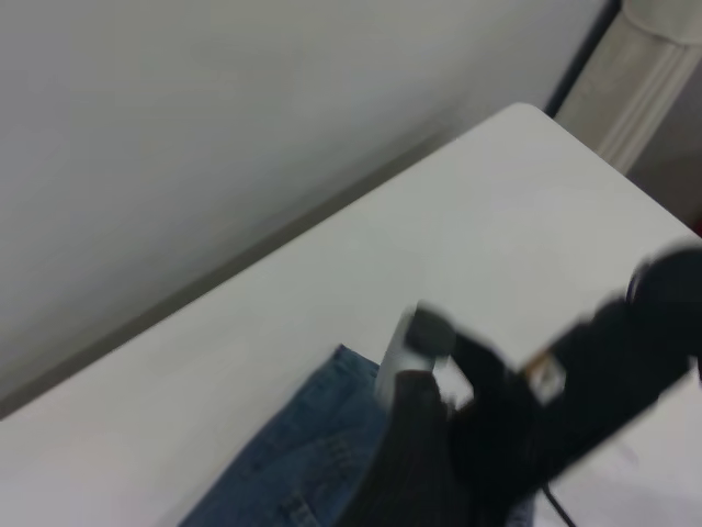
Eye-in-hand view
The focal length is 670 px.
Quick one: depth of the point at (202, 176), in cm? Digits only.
61.1

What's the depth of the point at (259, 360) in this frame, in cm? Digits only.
63.0

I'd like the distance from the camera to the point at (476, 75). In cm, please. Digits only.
92.5

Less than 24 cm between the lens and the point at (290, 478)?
no

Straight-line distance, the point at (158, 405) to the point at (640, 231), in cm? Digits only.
58.2

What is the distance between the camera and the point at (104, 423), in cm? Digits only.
57.4

